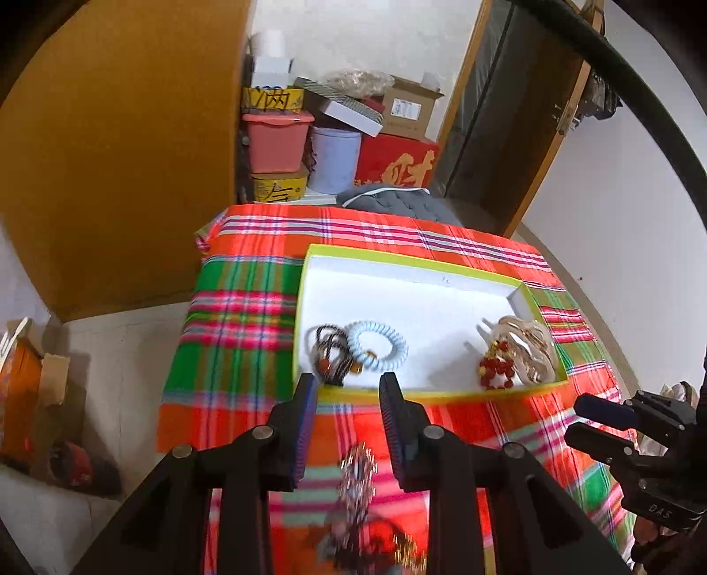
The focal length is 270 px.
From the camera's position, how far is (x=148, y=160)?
16.08 inches

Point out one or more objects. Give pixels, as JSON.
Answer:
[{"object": "pale blue coiled hair tie", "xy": [378, 345]}]

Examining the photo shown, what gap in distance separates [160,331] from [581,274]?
7.398 feet

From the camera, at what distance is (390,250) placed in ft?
1.113

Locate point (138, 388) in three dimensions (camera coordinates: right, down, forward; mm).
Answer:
(-609, 228, 583)

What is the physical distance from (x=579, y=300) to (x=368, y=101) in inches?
68.00

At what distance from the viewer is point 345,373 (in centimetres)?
20.8

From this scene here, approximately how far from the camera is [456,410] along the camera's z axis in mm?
212

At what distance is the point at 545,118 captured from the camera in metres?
1.107

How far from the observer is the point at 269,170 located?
0.780 metres

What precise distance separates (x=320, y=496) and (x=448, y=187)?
6.653 feet

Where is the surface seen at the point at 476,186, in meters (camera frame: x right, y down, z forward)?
(0.977, -0.946, 1.789)

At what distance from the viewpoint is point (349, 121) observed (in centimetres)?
75.8

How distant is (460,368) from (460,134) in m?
1.776

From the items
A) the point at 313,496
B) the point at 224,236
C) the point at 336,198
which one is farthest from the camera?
the point at 336,198

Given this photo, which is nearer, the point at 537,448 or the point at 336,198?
the point at 537,448

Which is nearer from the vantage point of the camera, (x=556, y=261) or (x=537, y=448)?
(x=537, y=448)

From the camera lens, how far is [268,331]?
0.228 meters
